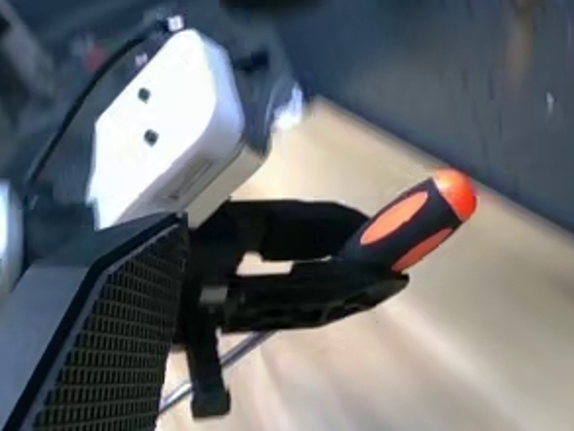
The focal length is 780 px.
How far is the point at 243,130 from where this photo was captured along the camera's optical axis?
0.21m

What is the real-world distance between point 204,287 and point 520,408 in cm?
17.9

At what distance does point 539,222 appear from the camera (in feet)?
1.42

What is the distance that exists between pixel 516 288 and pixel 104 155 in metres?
0.26

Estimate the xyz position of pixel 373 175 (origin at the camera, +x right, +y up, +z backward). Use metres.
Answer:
(0.063, 0.029, -0.557)

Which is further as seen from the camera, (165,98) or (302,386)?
(302,386)

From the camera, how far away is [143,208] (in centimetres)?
22.2

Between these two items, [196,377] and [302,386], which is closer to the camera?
[196,377]

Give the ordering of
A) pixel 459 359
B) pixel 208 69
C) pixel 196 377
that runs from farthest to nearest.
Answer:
pixel 459 359 > pixel 196 377 > pixel 208 69

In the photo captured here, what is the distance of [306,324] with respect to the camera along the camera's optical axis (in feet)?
0.95

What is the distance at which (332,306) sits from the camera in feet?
0.95

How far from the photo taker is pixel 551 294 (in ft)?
1.30

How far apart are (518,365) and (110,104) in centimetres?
23.7

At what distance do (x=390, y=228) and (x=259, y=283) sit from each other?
5.4cm

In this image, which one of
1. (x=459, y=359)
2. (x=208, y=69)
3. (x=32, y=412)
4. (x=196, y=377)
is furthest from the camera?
(x=459, y=359)

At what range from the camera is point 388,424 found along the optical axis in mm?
383

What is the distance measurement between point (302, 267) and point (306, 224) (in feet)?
0.06

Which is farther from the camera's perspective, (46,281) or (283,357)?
(283,357)

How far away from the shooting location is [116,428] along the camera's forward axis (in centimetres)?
8.3

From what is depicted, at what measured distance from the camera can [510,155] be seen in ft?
1.39

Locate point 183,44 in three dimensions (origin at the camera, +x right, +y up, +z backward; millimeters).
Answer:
(-29, 49, -223)

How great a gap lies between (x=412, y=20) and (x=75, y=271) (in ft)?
1.26

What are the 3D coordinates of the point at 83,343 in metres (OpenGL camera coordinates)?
(-0.019, -0.012, -0.075)
